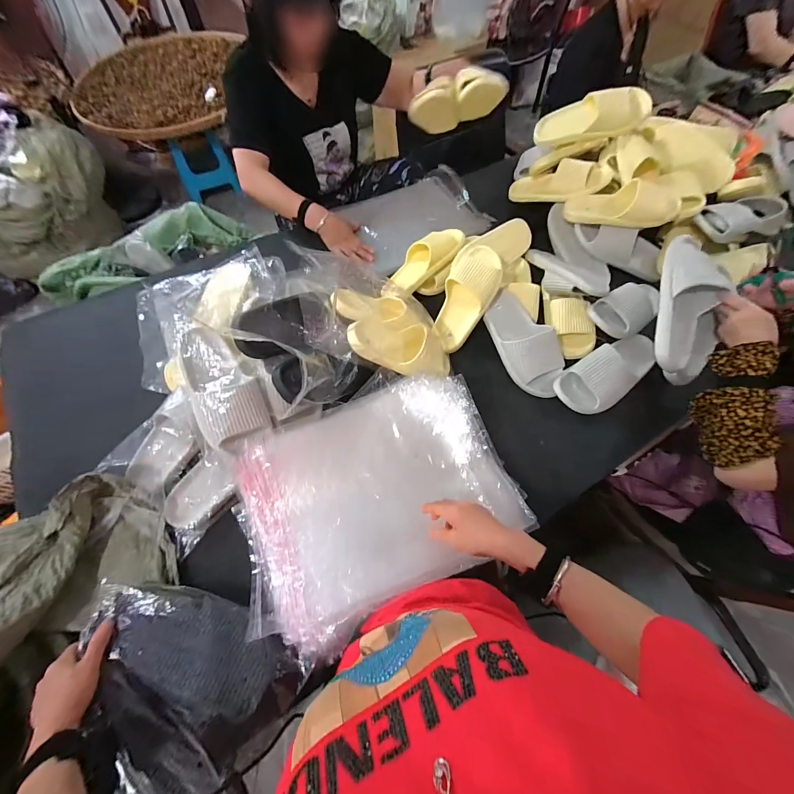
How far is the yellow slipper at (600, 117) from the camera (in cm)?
88.4
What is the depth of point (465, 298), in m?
0.729
